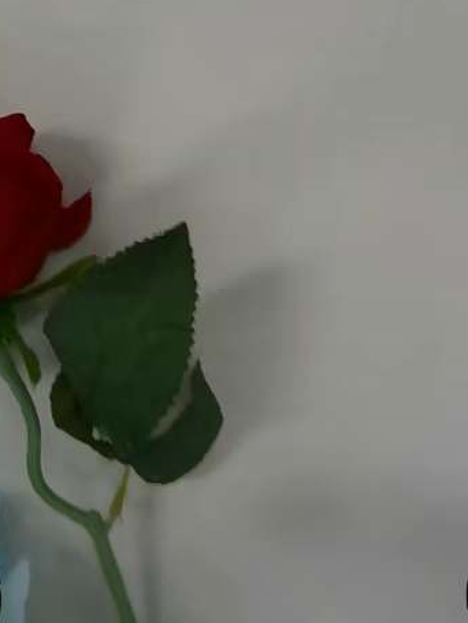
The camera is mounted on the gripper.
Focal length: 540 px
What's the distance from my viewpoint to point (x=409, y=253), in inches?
6.5 in

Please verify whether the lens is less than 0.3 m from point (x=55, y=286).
Yep

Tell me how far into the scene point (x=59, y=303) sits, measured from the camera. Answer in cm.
14.9 cm

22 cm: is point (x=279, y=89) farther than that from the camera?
Nope

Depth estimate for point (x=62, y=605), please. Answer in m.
0.227 m

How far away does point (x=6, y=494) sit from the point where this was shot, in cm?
22.1 cm

